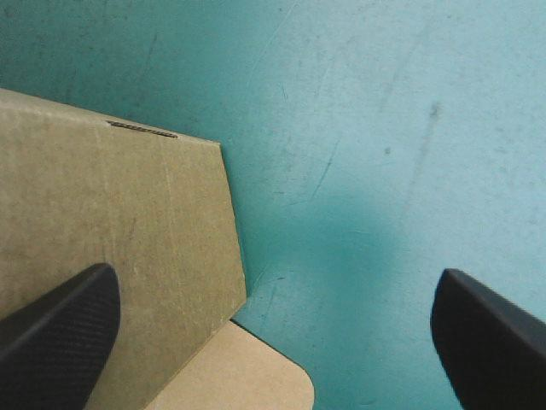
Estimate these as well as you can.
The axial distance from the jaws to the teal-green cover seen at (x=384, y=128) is 16.2 centimetres.
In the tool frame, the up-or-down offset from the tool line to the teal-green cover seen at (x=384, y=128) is 1.2 centimetres up.
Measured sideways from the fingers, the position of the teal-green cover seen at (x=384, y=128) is 7.0 centimetres to the right.
